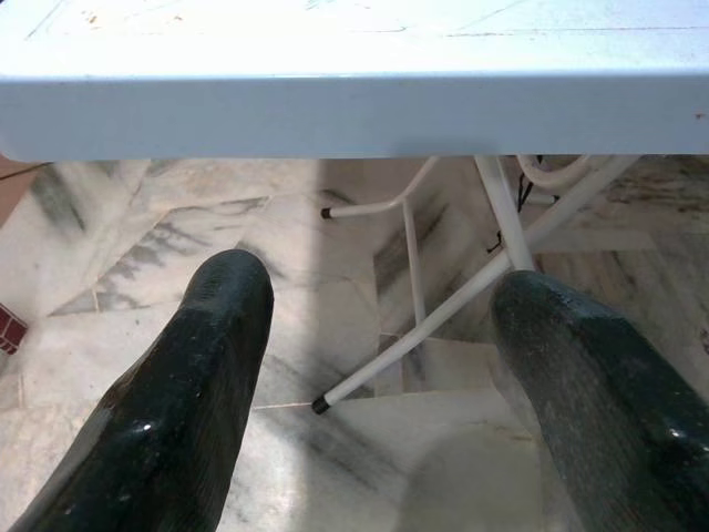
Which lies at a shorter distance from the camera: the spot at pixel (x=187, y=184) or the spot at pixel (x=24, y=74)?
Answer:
The spot at pixel (x=24, y=74).
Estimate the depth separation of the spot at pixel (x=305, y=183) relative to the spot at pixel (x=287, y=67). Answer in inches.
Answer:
I'd say 38.3 in.
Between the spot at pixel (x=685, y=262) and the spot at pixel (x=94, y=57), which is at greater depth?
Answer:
The spot at pixel (x=685, y=262) lies farther out.
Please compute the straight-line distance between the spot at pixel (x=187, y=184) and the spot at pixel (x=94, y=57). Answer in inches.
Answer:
About 40.7 in.
